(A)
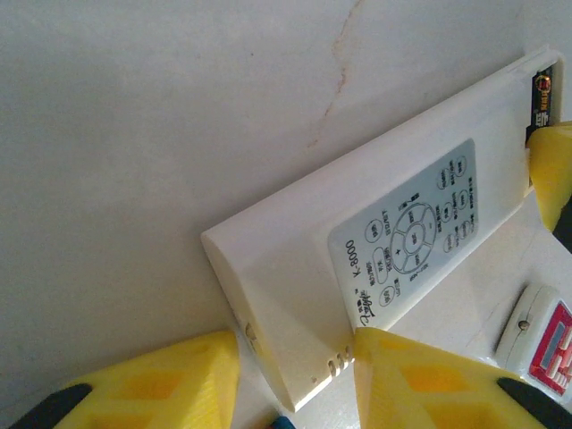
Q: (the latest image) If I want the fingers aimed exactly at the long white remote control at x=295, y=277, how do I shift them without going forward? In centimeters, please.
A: 0.0 cm to the right; 2.6 cm up
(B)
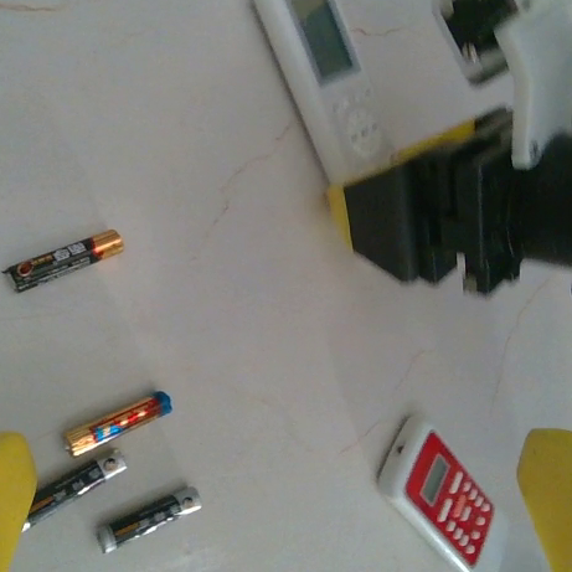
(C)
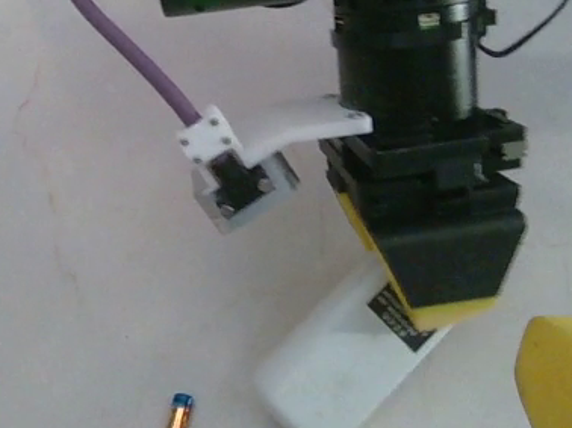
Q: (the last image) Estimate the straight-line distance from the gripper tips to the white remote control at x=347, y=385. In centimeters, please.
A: roughly 20.5 cm
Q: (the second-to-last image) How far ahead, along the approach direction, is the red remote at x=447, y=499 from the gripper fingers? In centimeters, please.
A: roughly 13.9 cm
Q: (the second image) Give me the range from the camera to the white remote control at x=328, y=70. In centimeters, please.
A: roughly 27.0 cm
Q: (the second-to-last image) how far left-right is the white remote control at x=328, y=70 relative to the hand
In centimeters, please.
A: 3.0 cm to the right
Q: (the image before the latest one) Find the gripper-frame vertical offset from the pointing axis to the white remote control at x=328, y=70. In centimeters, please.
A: 5.7 cm up
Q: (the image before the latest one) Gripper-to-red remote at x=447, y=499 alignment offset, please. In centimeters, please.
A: 10.7 cm to the right; 18.1 cm down
